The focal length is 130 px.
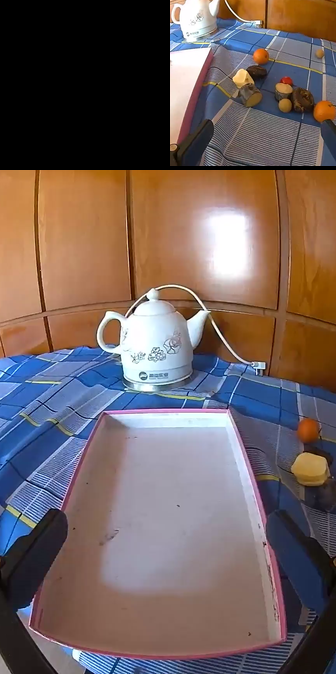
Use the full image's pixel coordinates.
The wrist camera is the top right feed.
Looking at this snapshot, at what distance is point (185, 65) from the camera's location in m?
0.33

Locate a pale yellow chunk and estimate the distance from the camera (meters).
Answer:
[242, 78], 0.247 meters

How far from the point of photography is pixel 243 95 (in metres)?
0.22

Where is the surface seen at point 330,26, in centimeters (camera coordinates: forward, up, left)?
(43.0, 23.3, -31.1)

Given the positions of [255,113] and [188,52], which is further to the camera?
[188,52]

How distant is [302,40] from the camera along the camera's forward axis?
404 millimetres

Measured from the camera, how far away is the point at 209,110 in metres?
0.21

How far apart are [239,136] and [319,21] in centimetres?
50.3

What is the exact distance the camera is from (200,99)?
22.7 centimetres

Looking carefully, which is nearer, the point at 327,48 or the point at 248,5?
the point at 327,48

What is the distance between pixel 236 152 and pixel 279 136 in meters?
0.07

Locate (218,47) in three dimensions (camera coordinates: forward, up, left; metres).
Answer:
(0.365, 0.104, 0.103)

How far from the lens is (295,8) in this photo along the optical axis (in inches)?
17.34

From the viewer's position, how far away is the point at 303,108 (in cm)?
20.5

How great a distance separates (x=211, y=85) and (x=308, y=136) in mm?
198

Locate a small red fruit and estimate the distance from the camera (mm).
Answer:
(286, 80), 248 mm

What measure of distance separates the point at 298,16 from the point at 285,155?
496mm

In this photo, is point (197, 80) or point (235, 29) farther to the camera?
point (235, 29)

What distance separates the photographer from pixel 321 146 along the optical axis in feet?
0.55
